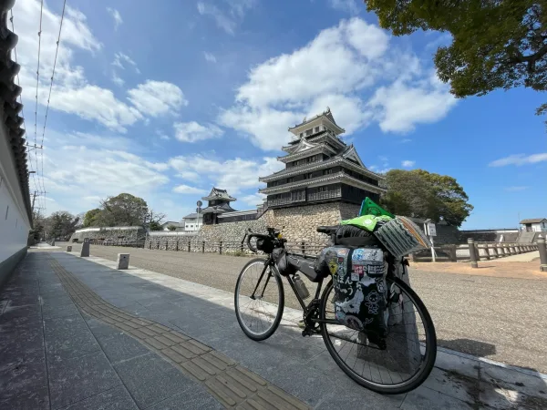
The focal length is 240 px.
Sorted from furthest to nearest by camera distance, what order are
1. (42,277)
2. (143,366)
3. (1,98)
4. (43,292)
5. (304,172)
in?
(304,172)
(42,277)
(43,292)
(1,98)
(143,366)

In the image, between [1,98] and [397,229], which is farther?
[1,98]

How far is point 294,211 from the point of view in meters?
25.2

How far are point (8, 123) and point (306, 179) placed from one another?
23065 mm

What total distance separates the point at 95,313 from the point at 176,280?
317 cm

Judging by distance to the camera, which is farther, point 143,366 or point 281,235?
point 281,235

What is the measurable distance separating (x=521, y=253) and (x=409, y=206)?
1347 cm

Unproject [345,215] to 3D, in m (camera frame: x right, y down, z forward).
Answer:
(6.55, 0.96, 21.72)

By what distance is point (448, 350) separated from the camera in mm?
2383

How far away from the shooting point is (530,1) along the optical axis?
12.9ft

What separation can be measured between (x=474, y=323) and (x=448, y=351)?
1734 millimetres

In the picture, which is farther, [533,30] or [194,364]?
[533,30]

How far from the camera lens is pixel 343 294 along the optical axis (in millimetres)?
1708

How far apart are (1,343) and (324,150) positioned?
25.1 m

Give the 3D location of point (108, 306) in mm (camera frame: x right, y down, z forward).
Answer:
(-2657, 1642, 3830)

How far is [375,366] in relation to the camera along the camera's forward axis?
195cm

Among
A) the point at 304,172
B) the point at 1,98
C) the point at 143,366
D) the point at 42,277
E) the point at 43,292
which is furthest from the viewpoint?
the point at 304,172

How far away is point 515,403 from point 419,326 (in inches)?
25.7

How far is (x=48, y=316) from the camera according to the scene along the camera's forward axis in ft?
10.7

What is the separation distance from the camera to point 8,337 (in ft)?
8.34

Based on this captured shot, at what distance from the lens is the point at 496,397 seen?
1636 mm

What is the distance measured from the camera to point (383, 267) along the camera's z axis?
1.59m

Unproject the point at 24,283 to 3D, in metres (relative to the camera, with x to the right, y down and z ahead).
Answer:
(-6.07, 1.92, 5.77)
